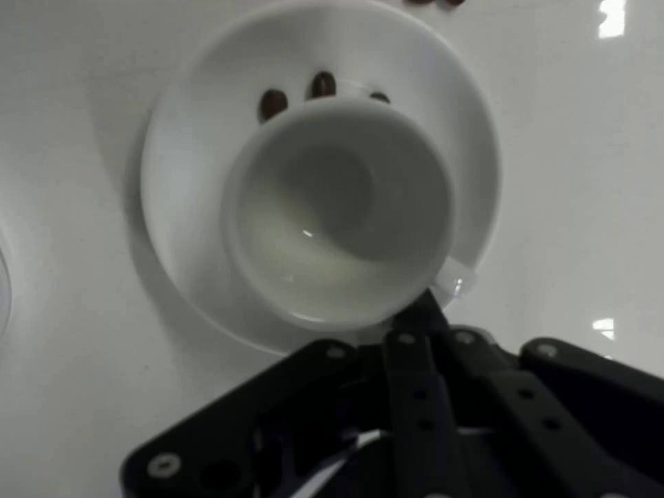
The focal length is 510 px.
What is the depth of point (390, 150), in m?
0.17
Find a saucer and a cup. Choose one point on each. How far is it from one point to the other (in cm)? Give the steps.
Saucer: pixel (361, 40), depth ≈ 17.1 cm
Cup: pixel (339, 201), depth ≈ 18.0 cm
Offset in the image plane ≈ 5.4 cm
Depth offset = 18.0 − 17.1 = 0.9 cm
Straight-line distance = √(offset in the image plane² + depth offset²) = √(5.4² + 0.9²) = 5.5 cm
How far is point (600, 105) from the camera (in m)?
0.18
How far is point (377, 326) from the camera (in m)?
0.16
